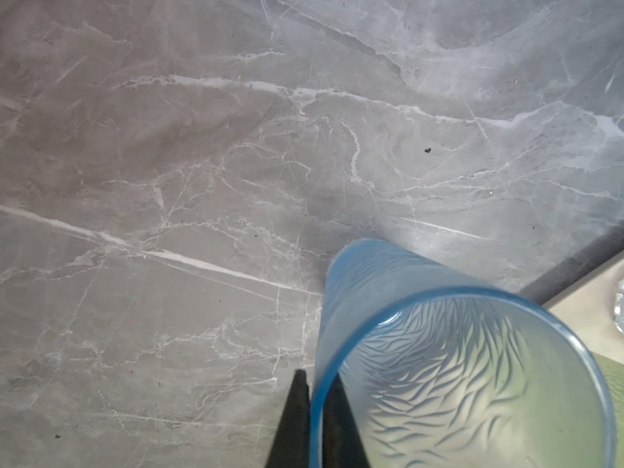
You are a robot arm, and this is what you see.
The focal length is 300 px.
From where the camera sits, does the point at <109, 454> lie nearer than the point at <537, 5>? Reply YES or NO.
NO.

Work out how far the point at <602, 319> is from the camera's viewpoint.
215 mm.

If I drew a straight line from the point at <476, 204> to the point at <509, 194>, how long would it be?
24 mm.

